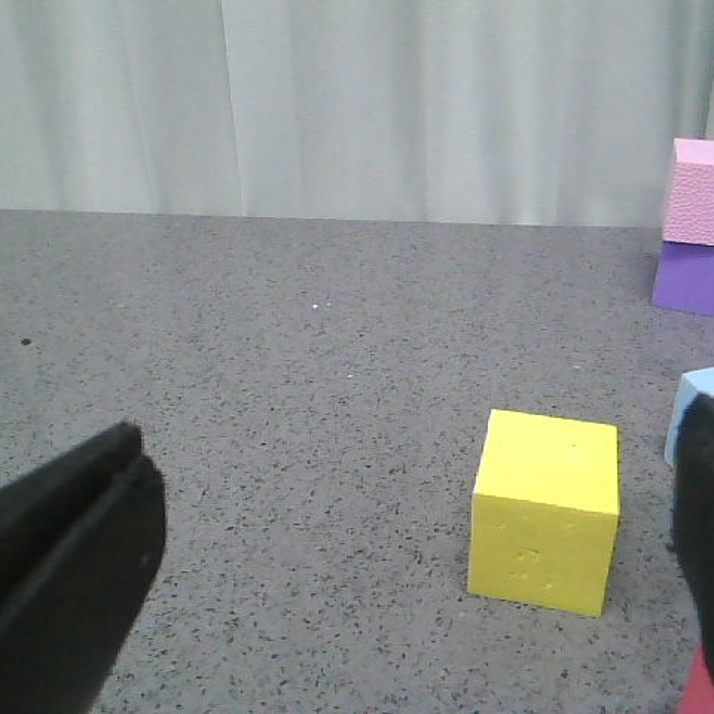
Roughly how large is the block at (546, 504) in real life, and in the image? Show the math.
Actual size: about 8.3 cm
Edge pixels: (528, 602), (562, 419)
Size in pixels = sqrt((562 - 528)^2 + (602 - 419)^2) = 186 px
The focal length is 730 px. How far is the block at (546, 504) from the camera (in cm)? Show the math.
Depth = focal length * actual size / size in pixels = 730 * 8.3 / 186 = 32.6 cm
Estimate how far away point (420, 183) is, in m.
0.715
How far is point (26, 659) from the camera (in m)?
0.068
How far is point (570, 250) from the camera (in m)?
0.671
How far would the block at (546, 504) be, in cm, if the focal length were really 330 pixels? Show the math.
Depth = focal length * actual size / size in pixels = 330 * 8.3 / 186 = 14.7 cm
